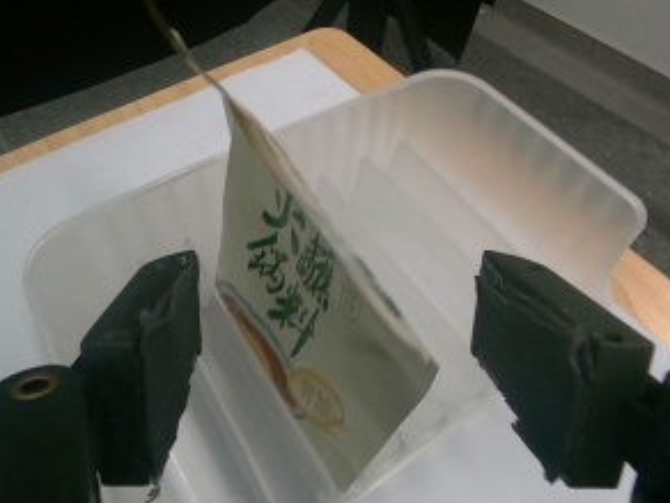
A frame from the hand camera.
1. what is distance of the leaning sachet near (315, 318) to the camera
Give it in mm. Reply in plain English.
The depth of the leaning sachet near (315, 318) is 171 millimeters.
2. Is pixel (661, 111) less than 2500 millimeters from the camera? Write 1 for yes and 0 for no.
1
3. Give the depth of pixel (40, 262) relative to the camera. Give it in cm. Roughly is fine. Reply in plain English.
In this image, the depth of pixel (40, 262) is roughly 18 centimeters.
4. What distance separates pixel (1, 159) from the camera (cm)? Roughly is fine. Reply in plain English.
Seen from the camera, pixel (1, 159) lies at a depth of 35 centimeters.
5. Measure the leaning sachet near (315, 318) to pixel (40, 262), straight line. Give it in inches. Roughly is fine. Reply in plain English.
Going straight from the leaning sachet near (315, 318) to pixel (40, 262) covers 4 inches.
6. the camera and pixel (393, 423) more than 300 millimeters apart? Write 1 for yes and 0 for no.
0
